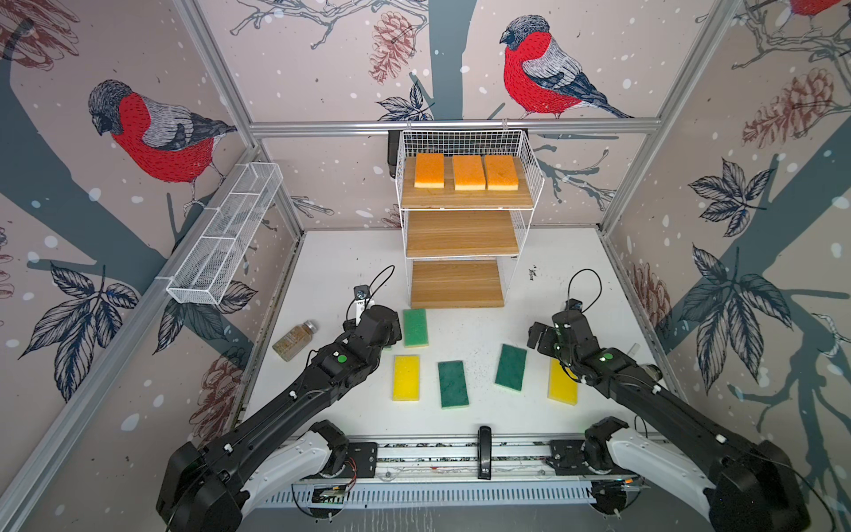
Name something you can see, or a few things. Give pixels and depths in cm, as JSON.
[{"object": "orange sponge", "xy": [501, 174], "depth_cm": 74.7}, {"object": "bottom wooden shelf board", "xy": [435, 284], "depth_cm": 106.0}, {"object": "black handle on rail", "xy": [484, 435], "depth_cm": 75.0}]
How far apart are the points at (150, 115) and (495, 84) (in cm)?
80.3
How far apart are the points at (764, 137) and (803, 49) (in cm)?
14.9
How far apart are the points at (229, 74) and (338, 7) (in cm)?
33.6
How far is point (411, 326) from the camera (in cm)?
95.7
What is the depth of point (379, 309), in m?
0.628
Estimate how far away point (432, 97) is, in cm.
91.6
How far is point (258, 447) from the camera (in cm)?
43.6
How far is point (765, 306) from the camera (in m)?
0.645
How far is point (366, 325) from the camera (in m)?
0.588
